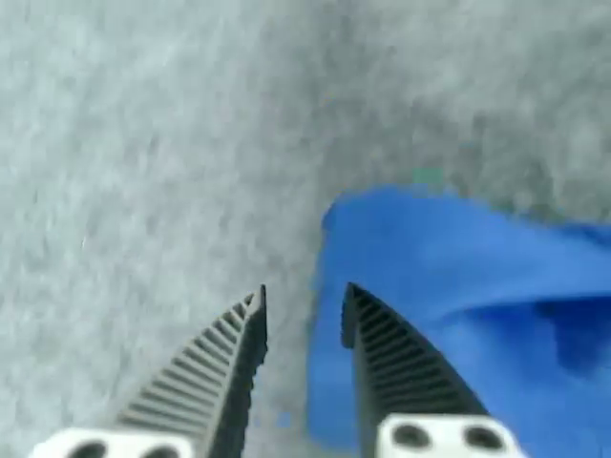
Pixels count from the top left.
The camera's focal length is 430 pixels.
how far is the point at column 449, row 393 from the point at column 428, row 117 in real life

15.8 cm

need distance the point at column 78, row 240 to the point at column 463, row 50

21.5 cm

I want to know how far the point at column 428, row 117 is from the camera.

21.3 cm

